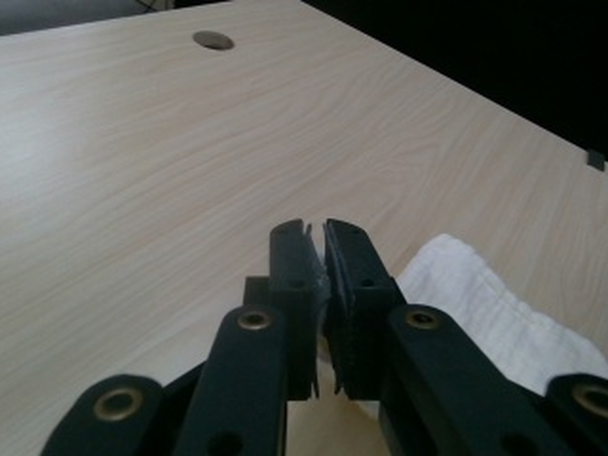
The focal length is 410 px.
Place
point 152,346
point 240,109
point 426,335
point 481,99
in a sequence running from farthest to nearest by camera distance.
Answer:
point 481,99 → point 240,109 → point 152,346 → point 426,335

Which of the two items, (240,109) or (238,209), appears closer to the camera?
(238,209)

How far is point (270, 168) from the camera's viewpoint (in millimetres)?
335

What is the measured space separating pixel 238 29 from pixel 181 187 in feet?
1.006

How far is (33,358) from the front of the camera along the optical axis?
0.609ft

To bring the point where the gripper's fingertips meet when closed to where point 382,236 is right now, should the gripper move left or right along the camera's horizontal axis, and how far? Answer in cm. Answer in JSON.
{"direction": "right", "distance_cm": 5.7}

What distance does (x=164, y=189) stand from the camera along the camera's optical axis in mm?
285

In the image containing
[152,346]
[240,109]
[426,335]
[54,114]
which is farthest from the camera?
[240,109]

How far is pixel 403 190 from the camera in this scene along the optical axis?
1.201 feet

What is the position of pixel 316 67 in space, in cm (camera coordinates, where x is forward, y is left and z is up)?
(49.2, -1.4, 19.2)

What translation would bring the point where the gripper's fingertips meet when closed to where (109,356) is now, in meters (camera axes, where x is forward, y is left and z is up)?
(0.084, 0.099, -0.057)

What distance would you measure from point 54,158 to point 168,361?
0.565 feet

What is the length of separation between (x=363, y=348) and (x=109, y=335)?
172mm

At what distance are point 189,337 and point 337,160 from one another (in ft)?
0.698

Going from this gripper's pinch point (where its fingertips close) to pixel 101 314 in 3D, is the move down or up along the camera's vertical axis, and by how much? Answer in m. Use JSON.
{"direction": "down", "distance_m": 0.039}

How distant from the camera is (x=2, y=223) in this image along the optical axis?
0.749 ft

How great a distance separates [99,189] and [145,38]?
0.239m

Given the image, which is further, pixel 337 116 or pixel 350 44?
pixel 350 44

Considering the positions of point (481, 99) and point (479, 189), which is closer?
point (479, 189)

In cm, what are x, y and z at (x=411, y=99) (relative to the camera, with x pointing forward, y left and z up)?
(50.2, -12.7, 15.4)

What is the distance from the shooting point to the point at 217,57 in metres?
0.442

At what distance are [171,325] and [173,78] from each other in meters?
0.266

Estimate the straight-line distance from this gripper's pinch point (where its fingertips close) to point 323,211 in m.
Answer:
0.205

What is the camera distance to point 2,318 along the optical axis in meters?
0.193

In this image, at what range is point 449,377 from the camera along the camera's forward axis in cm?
5.8

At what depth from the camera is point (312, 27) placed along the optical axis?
581 mm

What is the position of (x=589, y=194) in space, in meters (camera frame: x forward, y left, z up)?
(0.461, -0.305, 0.036)
